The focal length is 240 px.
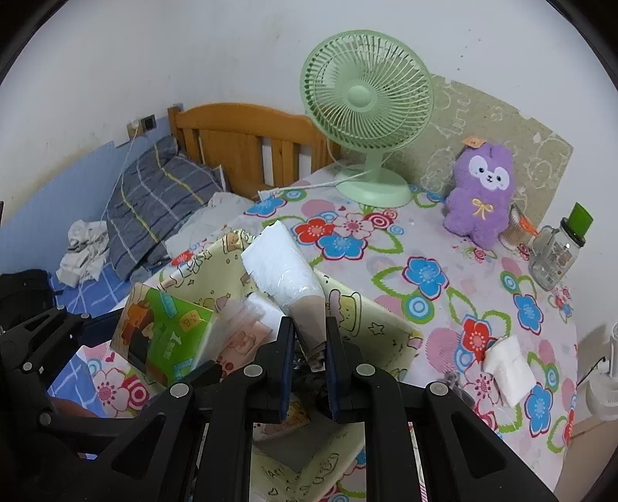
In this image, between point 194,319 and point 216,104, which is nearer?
point 194,319

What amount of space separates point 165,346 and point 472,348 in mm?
327

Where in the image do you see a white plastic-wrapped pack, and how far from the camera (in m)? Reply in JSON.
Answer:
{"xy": [280, 263], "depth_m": 0.134}

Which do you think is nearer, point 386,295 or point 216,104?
point 386,295

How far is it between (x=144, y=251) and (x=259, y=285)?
0.767 metres

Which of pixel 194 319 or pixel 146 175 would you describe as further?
pixel 146 175

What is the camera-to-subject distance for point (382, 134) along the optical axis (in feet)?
1.037

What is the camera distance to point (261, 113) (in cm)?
62.7

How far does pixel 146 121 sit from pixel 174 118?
159 mm

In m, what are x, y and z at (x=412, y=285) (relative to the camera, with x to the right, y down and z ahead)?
(0.147, 0.030, 0.310)

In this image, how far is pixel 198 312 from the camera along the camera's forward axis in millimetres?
121

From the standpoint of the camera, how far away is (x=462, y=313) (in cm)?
27.6

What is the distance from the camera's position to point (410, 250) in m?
0.360

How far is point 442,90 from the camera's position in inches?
13.54

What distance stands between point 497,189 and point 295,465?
0.512 metres

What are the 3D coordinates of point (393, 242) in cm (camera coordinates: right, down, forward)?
(14.2, -3.6, 37.2)

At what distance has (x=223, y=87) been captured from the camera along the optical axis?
670 mm

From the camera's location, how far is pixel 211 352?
12.1 centimetres
